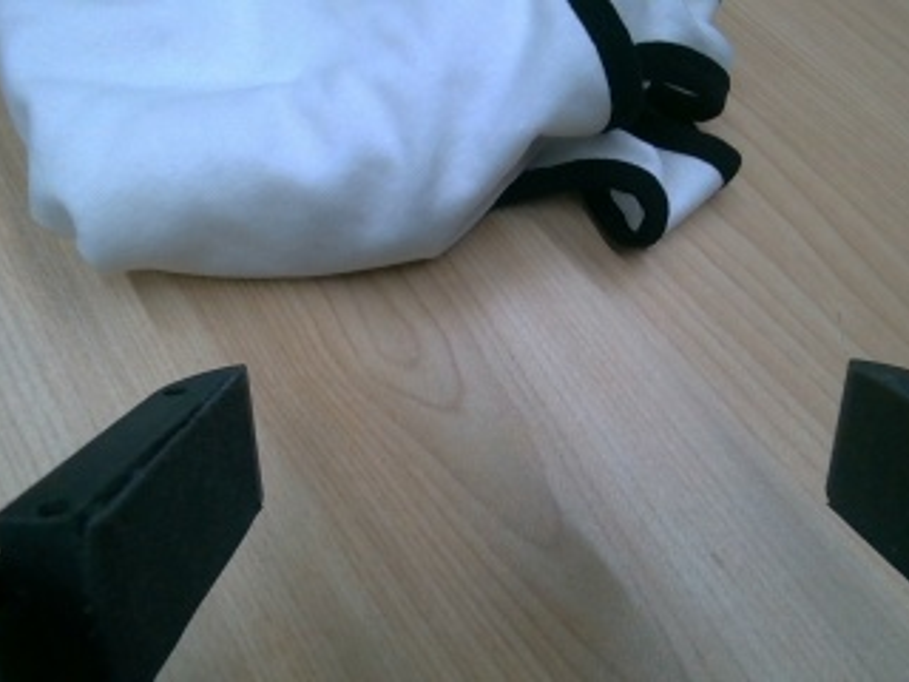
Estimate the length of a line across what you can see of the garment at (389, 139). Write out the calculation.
Physical size ≈ 16.3 cm
Edges: (24, 139), (717, 139)
Size in pixels = 717 − 24 = 693 px
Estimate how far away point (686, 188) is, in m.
0.165
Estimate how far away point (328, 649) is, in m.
0.114
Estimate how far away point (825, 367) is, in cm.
16.1
